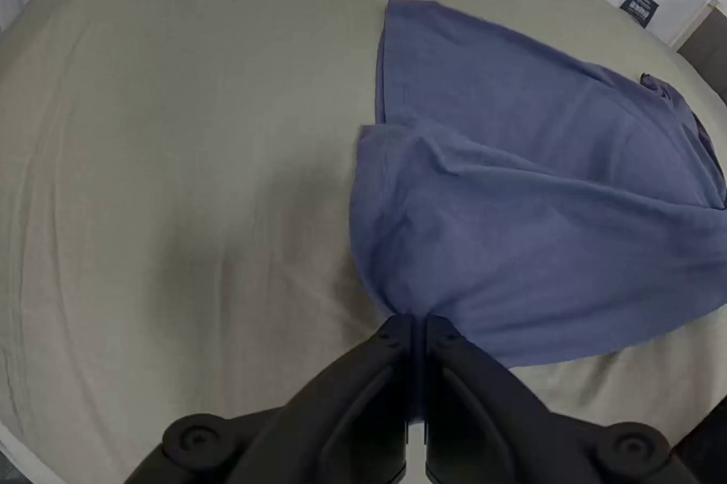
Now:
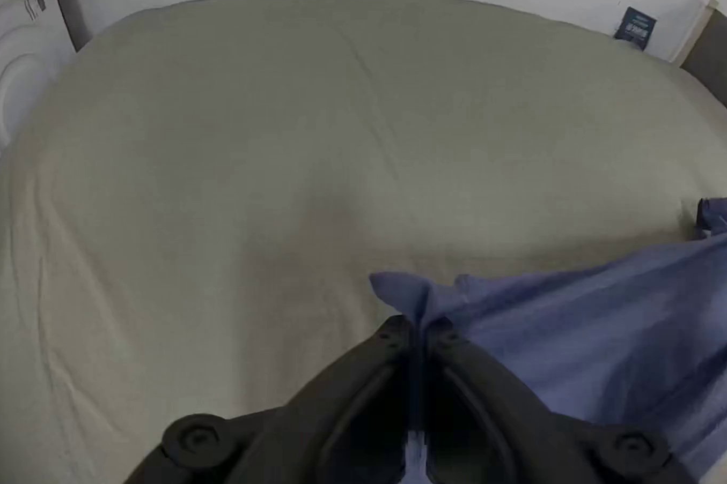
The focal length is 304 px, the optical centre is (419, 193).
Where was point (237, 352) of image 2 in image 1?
[289, 37]
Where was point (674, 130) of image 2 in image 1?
[656, 70]
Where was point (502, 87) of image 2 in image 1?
out of view
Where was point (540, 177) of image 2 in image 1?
[536, 29]
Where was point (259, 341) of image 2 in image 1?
[311, 33]
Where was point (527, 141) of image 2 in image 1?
[529, 13]
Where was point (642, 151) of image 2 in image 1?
[623, 61]
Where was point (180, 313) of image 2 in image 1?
[242, 18]
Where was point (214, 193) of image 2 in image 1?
out of view
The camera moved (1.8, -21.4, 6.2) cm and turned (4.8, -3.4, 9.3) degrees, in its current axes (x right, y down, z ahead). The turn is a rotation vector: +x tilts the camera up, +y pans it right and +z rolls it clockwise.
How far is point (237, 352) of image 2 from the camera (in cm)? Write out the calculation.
Match in image 1: (289, 37)
Lens distortion: too large to triangulate
Depth by eye: about 17.9 cm
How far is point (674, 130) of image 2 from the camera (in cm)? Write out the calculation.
Match in image 1: (656, 70)
Lens distortion: too large to triangulate
Depth by eye: about 49.3 cm
